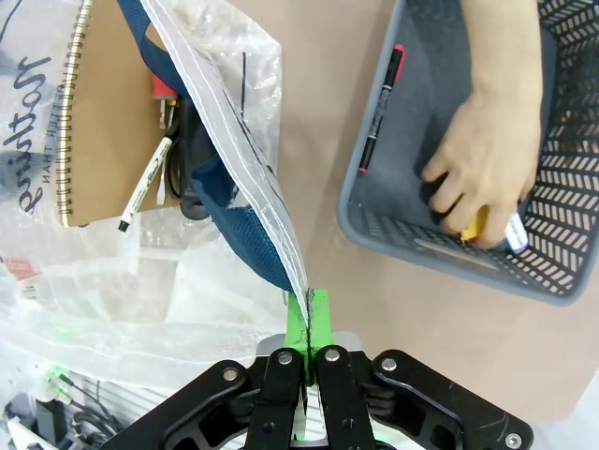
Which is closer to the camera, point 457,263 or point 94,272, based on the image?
point 457,263

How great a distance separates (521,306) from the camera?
345 mm

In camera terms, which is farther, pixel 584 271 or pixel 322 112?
pixel 322 112

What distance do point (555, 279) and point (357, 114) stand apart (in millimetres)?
252

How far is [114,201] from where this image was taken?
26.3 cm

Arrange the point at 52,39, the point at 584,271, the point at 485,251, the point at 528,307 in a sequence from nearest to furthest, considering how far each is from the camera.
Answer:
1. the point at 52,39
2. the point at 584,271
3. the point at 485,251
4. the point at 528,307

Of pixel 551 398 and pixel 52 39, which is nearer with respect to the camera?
pixel 52 39

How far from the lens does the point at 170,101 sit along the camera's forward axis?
0.28 meters

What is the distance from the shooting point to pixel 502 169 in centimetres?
23.9

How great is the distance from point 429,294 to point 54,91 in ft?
1.31

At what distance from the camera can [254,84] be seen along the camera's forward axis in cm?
32.4

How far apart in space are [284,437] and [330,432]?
0.01m

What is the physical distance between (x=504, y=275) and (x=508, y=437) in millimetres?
207

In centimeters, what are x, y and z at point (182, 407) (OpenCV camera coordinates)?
(-3.2, 4.8, 8.0)

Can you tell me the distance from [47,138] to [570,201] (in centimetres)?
45.5

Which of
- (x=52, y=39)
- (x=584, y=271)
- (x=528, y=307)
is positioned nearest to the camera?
(x=52, y=39)

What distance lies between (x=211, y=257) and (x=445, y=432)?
0.31 m

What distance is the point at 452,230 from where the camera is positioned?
292 millimetres

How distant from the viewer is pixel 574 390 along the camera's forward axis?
363 mm

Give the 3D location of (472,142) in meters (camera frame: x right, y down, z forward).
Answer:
(0.141, -0.073, 0.247)

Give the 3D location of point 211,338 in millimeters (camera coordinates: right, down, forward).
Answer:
(-102, 124, 370)

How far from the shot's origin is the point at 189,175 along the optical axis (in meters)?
0.28

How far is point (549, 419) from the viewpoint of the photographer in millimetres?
375
